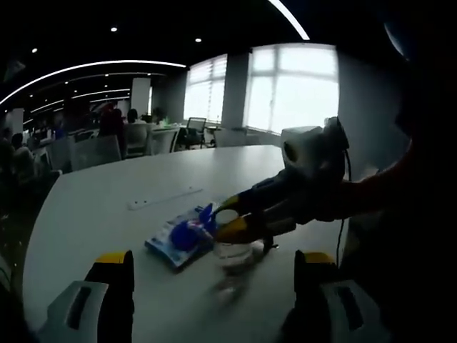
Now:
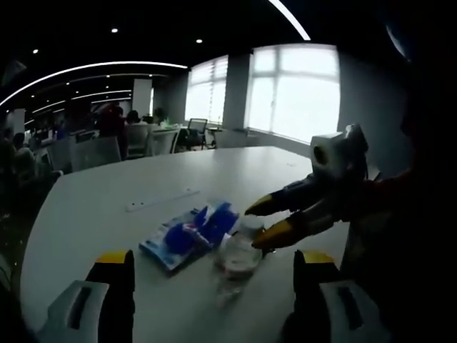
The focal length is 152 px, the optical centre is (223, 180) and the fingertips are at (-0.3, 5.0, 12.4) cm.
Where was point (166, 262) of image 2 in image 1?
[173, 259]
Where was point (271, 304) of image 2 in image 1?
[274, 298]
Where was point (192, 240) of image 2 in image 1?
[197, 237]
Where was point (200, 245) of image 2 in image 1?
[205, 241]
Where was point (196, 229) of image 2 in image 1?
[201, 226]
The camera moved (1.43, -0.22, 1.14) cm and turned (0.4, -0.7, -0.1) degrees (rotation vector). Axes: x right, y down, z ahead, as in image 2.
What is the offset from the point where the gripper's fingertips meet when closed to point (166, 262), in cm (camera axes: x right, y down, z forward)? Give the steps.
Match in image 1: (173, 259)
Lens distortion: too large to triangulate
Depth ≈ 29.0 cm
Right of the camera ≈ -12.8 cm
Down from the camera ≈ 18.4 cm
Offset = (right, down, depth) - fingertips = (-12.8, 18.4, 29.0) - (-0.3, 5.0, 12.4) = (-12.5, 13.4, 16.6) cm
Between the fingers? no
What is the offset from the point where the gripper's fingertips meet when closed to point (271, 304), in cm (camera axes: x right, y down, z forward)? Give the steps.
Match in image 1: (274, 298)
Lens distortion: too large to triangulate
Depth ≈ 21.4 cm
Right of the camera ≈ 9.5 cm
Down from the camera ≈ 24.1 cm
Offset = (right, down, depth) - fingertips = (9.5, 24.1, 21.4) - (-0.3, 5.0, 12.4) = (9.8, 19.1, 9.0) cm
Between the fingers? no
